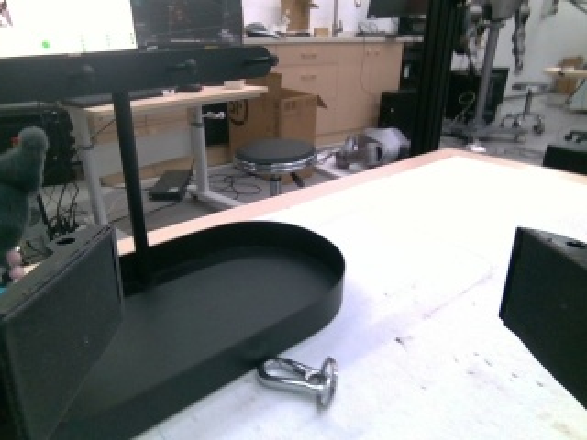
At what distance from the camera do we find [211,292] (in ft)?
1.126

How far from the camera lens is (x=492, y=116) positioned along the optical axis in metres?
3.874

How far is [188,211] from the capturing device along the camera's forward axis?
2.119 meters

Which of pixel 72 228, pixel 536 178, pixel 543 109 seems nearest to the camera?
pixel 536 178

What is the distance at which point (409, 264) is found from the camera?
15.51 inches

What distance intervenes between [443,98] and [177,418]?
61.01 inches

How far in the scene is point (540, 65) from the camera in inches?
184.15

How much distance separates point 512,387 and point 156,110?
4.575 feet

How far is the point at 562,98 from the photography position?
15.503 feet

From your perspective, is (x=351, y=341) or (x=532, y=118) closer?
(x=351, y=341)

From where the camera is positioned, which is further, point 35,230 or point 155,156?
point 155,156

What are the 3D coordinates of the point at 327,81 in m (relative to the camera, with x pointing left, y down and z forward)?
(-0.269, -1.123, 3.244)

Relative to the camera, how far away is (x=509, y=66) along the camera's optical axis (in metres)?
4.076

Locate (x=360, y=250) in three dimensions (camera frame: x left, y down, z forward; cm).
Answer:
(-6.9, 3.2, 42.1)

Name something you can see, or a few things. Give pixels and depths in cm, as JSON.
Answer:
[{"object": "small metal clasp", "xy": [299, 376], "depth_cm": 26.0}]

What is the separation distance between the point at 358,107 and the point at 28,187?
351.8 cm

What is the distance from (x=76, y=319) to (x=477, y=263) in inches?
15.72

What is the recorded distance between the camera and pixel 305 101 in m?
2.400
